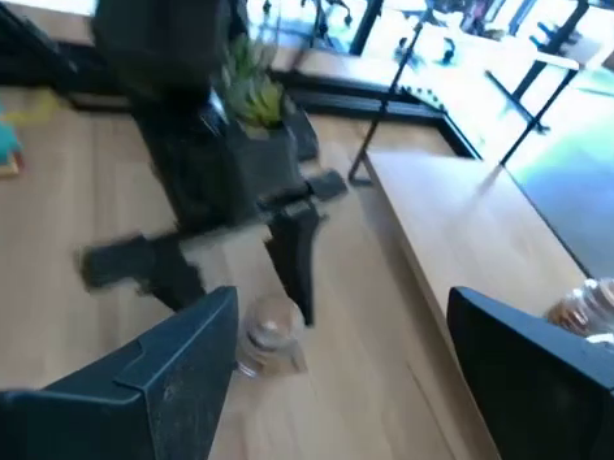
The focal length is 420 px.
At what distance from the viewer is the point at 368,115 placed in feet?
1.938

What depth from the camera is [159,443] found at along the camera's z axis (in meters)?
0.063

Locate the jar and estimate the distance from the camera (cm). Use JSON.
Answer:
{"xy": [269, 330], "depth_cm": 27.8}

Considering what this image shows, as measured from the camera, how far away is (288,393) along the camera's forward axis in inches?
11.95

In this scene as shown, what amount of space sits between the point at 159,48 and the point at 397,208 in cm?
27.9

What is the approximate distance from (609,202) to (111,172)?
274.4 centimetres

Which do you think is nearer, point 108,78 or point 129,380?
point 129,380

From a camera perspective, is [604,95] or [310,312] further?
[604,95]

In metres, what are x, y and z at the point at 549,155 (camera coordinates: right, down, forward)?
(1.477, -0.456, 2.555)

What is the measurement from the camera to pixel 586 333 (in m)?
0.328

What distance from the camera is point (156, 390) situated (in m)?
0.062

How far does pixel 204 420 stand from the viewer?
0.083 m

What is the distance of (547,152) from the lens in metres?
2.563

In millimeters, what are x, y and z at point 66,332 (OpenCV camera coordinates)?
(-163, 69, 285)

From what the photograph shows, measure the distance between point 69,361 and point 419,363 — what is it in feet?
0.865

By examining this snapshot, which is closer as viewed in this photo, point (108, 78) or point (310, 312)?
point (310, 312)

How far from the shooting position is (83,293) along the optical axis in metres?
0.306

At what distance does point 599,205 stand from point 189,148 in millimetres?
2670
